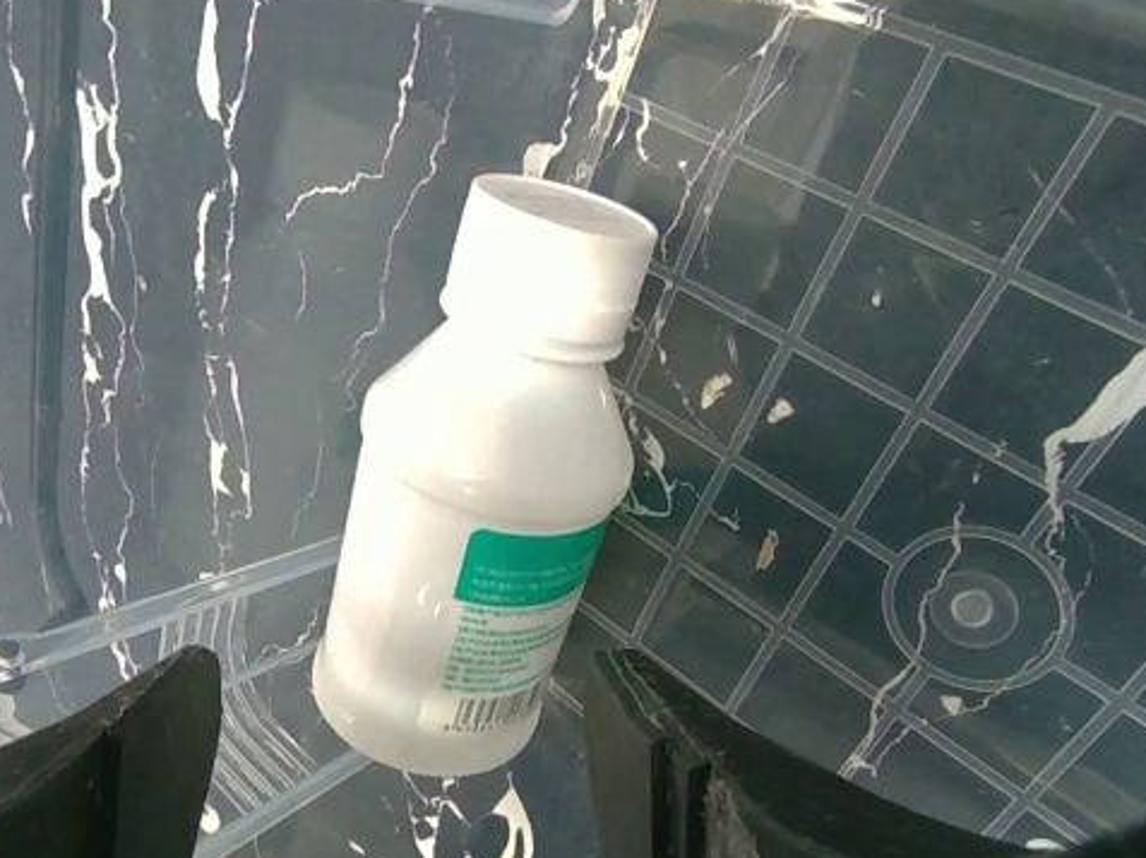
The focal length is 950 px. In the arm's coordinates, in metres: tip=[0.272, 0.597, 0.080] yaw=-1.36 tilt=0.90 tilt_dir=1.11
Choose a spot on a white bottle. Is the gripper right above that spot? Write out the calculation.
White bottle: pixel (496, 457)
Where the gripper would land: (452, 635)
Error right in the image ≈ 0.003 m
Error up in the image ≈ 0.030 m
Image right, in the arm's axes = (cos(yaw), sin(yaw)) = (cos(-1.36), sin(-1.36)) = (0.209, -0.978)
Image up, in the arm's axes = (-sin(yaw), cos(yaw)) = (0.978, 0.209)
Move = error right × image right + error up × image up = 0.003 × (0.209, -0.978) + 0.030 × (0.978, 0.209) = (0.030, 0.003) m
New position = tip + move = (0.272, 0.597) + (0.030, 0.003) = (0.302, 0.600) m
Distance to move = √(0.030² + 0.003²) = 0.030 m
Lined up (within 0.02 m)? 0.030 ≥ 0.02, so no
